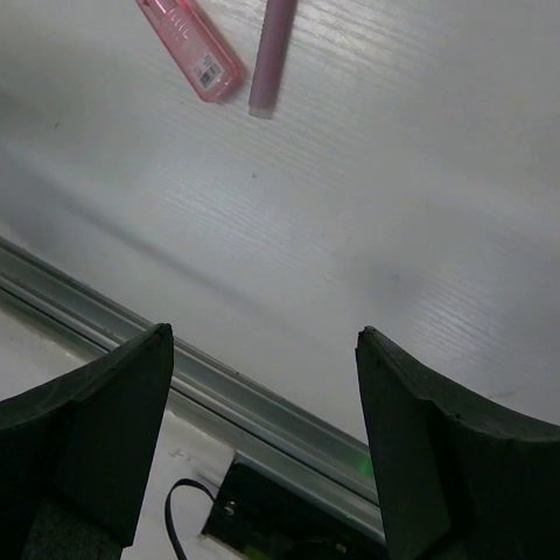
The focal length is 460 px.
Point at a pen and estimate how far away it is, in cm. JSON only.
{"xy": [274, 53], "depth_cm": 23.2}
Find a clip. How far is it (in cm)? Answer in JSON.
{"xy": [189, 47], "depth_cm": 24.0}
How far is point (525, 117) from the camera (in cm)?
20.9
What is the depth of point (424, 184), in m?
0.235
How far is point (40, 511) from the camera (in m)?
0.071
